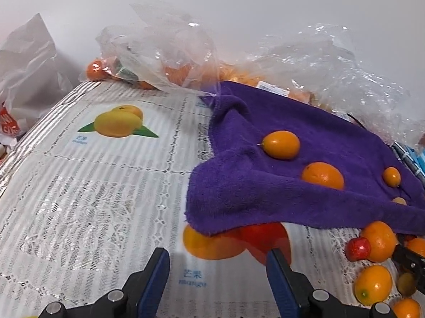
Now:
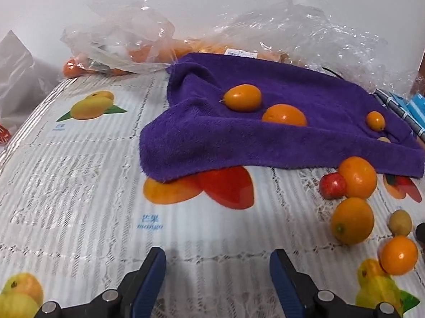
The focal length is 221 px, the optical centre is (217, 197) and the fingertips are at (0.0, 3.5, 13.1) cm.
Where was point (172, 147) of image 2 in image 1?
[222, 201]
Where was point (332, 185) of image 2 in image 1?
[359, 249]
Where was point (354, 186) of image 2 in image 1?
[377, 251]
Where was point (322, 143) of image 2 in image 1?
[354, 207]
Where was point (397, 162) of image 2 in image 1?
[409, 223]
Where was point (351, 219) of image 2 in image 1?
[374, 285]
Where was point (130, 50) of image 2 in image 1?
[167, 66]
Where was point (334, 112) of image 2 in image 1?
[357, 166]
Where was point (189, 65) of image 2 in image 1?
[232, 99]
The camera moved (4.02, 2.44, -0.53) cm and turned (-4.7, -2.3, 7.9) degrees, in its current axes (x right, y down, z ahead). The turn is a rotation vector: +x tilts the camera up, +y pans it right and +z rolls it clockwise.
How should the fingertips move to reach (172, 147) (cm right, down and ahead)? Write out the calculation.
In image 1: (222, 201)
Lens distortion: small
Without the rotation = (222, 201) rotated by (4.7, 2.3, -7.9) degrees = (230, 182)
Parallax in x = 230 - 172 = 58 px
Pixels from centre = 230 - 217 = 13 px
Depth = (focal length * move right - pixels from centre * move ahead) / parallax = (221 * 4.02 - 13 * (-0.53)) / 58 = (888.42 - (-6.89)) / 58 = 895.31 / 58 = 15.4 cm
Right of the camera: about -3.3 cm
Down from the camera: about -3.6 cm
Offset = (right, down, depth) - fingertips = (-3.3, -3.6, 15.4) - (0.0, 3.5, 13.1) = (-3.3, -7.1, 2.3) cm
Is that point where the fingertips would close? no
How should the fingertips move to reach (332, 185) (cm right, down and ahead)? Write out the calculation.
In image 1: (359, 249)
Lens distortion: too large to triangulate
Depth: about 16.0 cm
Right of the camera: about 9.1 cm
Down from the camera: about -1.0 cm
Offset = (right, down, depth) - fingertips = (9.1, -1.0, 16.0) - (0.0, 3.5, 13.1) = (9.1, -4.5, 2.9) cm
Is that point where the fingertips would close? no
